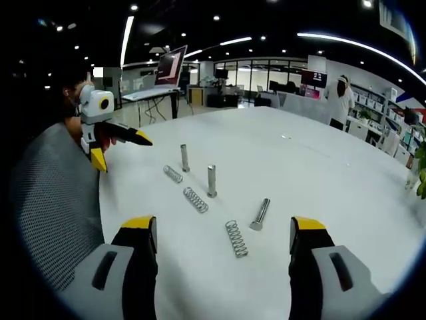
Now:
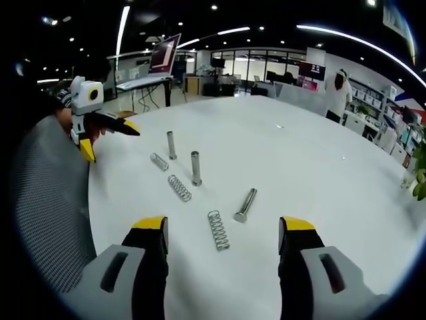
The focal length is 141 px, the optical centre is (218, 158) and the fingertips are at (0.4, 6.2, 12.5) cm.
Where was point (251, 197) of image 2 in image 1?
[265, 207]
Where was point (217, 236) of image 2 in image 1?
[236, 244]
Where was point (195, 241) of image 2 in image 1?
[214, 249]
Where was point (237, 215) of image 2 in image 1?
[254, 224]
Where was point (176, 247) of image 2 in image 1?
[196, 256]
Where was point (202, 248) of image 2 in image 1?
[221, 256]
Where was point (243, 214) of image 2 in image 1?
[259, 222]
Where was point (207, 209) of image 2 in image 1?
[224, 219]
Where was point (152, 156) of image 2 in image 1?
[165, 168]
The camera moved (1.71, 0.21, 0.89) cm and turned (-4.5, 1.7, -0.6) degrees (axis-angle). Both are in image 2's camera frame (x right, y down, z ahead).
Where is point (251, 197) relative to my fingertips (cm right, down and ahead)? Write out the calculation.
Match in image 1: (265, 207)
Lens distortion: small
Without the rotation = (265, 207) rotated by (4.5, -1.7, 0.6) degrees = (259, 195)
Shift in x = 259 - 251 = 8 px, too small to triangulate
Depth ~ 20.2 cm
Right of the camera ~ 4.9 cm
Down from the camera ~ 6.0 cm
Offset = (right, down, depth) - fingertips = (4.9, 6.0, 20.2) - (0.4, 6.2, 12.5) = (4.5, -0.2, 7.7) cm
Between the fingers? no
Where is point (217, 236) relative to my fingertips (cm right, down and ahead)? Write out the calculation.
Match in image 1: (236, 244)
Lens distortion: too large to triangulate
Depth ~ 15.4 cm
Right of the camera ~ -0.1 cm
Down from the camera ~ 9.6 cm
Offset = (right, down, depth) - fingertips = (-0.1, 9.6, 15.4) - (0.4, 6.2, 12.5) = (-0.5, 3.4, 2.9) cm
Between the fingers? no
